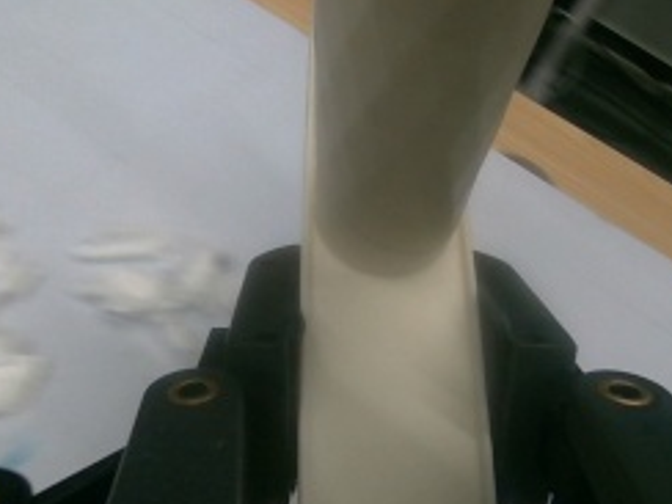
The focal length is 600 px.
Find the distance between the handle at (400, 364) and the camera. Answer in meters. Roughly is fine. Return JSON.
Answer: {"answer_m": 0.09}
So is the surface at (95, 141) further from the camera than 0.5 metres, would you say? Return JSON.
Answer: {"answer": false}
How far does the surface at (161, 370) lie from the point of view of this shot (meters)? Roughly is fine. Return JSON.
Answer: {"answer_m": 0.22}
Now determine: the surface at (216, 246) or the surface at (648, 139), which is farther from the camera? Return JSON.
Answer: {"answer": "surface at (648, 139)"}
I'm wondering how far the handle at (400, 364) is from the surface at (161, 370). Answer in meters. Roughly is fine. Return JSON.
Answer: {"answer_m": 0.15}
